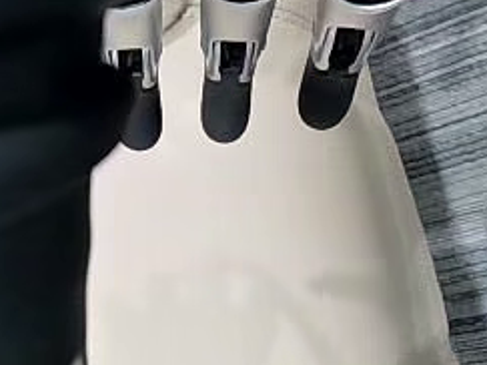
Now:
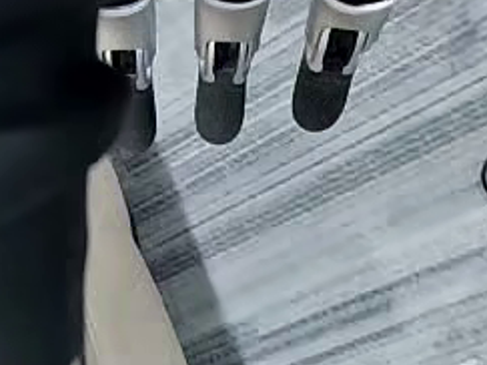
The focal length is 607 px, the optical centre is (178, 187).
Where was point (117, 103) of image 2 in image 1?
on the gripper
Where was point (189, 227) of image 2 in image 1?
[416, 136]
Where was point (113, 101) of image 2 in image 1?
on the gripper
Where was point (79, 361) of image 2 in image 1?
on the gripper
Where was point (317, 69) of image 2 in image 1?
on the gripper
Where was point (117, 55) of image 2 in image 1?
on the gripper
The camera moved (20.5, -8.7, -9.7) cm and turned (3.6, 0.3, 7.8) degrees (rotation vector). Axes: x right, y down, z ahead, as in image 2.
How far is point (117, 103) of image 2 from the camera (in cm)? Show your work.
Same point in image 1: it moves with the camera, so can't triangulate
Depth ≈ 6.6 cm
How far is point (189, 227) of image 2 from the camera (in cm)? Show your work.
Same point in image 1: (416, 136)
Lens distortion: small
Without the rotation = (416, 136) rotated by (-3.6, -0.3, -7.8) degrees = (405, 143)
Shift in x = 405 − 189 = 216 px
Pixels from centre = 405 − 178 = 227 px
Depth = (focal length × move right − pixels from centre × move ahead) ÷ shift = (607 × 20.5 − 227 × (-9.7)) ÷ 216 = (12443.5 − (-2201.9)) ÷ 216 = 14645.4 ÷ 216 = 67.8 cm
